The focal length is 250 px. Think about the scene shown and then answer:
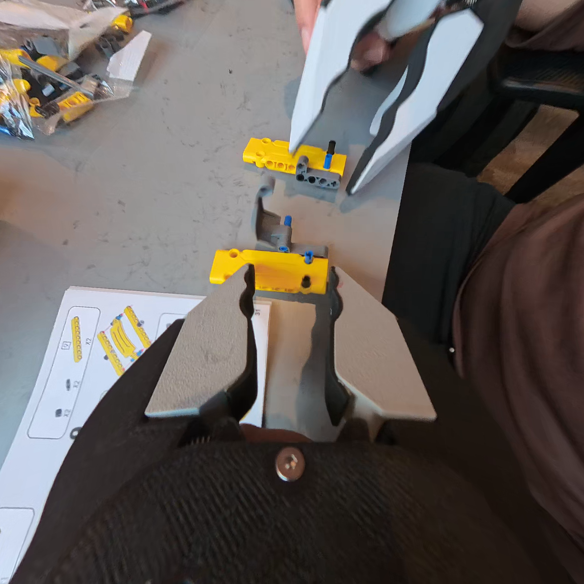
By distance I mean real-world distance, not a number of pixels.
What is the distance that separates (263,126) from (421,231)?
0.687ft

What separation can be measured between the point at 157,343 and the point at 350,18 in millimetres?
176

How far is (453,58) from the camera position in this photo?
0.440 feet

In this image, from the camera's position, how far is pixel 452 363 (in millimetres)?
265

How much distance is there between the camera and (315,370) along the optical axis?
6.07 inches

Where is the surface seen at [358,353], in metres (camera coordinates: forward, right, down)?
(0.079, 0.021, 0.020)

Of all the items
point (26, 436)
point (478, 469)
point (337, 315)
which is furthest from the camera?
point (26, 436)

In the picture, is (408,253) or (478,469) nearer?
(478,469)

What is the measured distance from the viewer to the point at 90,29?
17.8cm

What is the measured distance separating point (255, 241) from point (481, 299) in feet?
0.77

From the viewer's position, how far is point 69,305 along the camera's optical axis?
151mm

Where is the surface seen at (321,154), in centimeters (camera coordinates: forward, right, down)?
(17.6, 2.1, -9.8)

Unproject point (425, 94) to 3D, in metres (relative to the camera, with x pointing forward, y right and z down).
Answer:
(0.140, 0.076, -0.112)

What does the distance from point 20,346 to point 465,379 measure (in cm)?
35.5

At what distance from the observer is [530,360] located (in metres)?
0.20

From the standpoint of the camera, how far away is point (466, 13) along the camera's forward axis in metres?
0.13

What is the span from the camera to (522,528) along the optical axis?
0.04 meters

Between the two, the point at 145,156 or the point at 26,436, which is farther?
the point at 145,156

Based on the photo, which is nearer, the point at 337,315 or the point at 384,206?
the point at 337,315

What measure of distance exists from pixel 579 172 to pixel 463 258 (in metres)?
1.44

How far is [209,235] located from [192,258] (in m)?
0.02

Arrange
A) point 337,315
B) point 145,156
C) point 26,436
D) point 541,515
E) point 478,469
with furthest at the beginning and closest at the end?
point 541,515 > point 145,156 > point 26,436 > point 337,315 > point 478,469

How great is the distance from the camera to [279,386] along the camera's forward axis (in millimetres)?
150
